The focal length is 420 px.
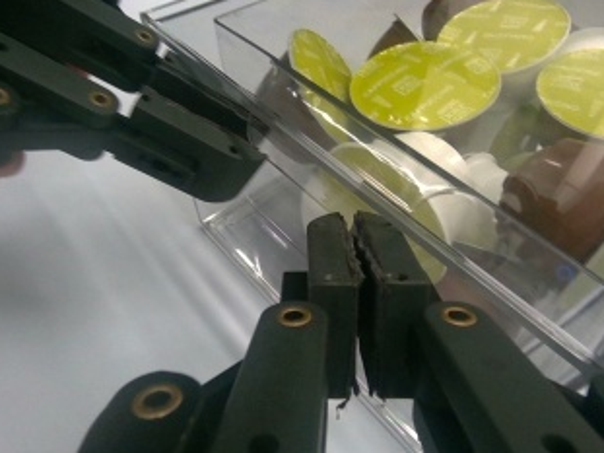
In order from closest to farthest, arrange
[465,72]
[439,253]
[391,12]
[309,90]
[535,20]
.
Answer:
1. [439,253]
2. [309,90]
3. [465,72]
4. [535,20]
5. [391,12]

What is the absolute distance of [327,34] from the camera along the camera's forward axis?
6.88 inches

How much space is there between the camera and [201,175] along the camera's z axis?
4.96 inches

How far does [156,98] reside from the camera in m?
0.12

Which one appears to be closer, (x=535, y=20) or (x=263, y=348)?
(x=263, y=348)

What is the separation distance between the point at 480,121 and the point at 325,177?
0.06 m

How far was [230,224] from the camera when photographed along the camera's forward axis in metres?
0.22

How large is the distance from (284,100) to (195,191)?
0.04 metres

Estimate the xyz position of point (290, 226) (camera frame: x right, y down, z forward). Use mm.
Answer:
(-6, 0, 220)

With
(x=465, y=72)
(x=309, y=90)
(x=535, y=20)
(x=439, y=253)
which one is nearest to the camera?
(x=439, y=253)

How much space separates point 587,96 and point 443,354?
0.400 ft

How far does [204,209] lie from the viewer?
8.82 inches

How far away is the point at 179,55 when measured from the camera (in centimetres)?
13.2

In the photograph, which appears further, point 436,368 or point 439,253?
point 439,253

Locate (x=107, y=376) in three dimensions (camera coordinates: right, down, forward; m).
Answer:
(-0.080, 0.062, 0.176)

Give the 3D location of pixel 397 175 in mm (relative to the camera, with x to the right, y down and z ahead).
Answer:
(22, -12, 97)

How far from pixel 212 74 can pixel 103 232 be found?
0.13 m

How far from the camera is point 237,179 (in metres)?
0.13

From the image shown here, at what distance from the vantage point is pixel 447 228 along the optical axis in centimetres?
9.1

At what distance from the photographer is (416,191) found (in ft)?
0.31

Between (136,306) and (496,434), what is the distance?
0.18 metres

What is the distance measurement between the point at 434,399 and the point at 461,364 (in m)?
0.01

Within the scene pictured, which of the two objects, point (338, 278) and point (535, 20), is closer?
point (338, 278)
